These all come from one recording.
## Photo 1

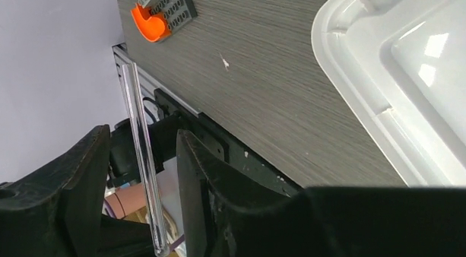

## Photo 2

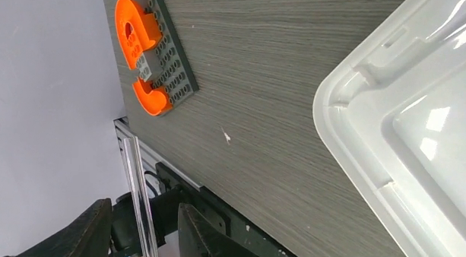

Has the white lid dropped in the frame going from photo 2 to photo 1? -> No.
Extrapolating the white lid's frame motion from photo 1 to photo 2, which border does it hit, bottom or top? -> Bottom.
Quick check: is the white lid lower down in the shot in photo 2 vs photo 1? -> Yes.
